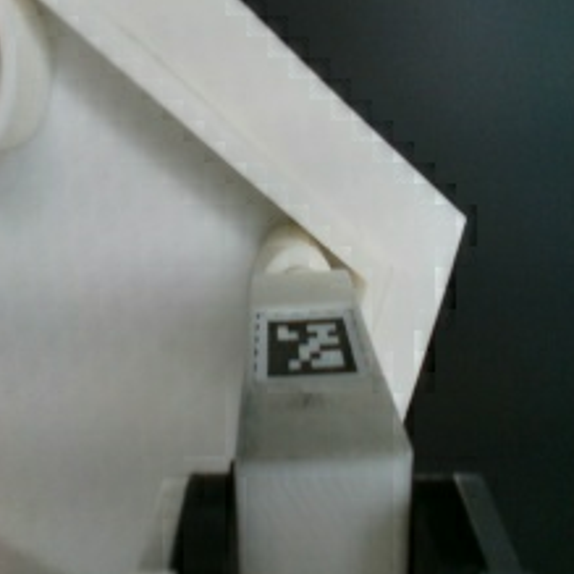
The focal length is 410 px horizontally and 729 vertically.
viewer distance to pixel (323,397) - 8 cm
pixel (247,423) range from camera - 7 cm
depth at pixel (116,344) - 17 cm
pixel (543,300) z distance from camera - 18 cm
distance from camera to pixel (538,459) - 20 cm
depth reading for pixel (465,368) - 19 cm
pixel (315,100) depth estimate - 13 cm
